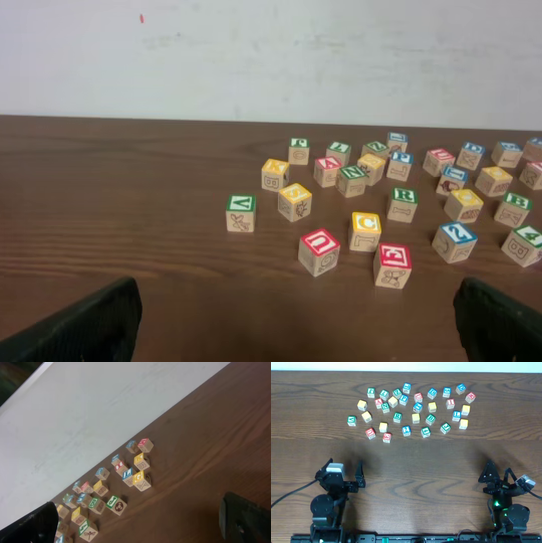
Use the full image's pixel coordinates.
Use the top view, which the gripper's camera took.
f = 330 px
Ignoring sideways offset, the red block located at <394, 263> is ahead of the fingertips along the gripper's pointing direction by 7 in.
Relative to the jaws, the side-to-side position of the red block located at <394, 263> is 4 in right.
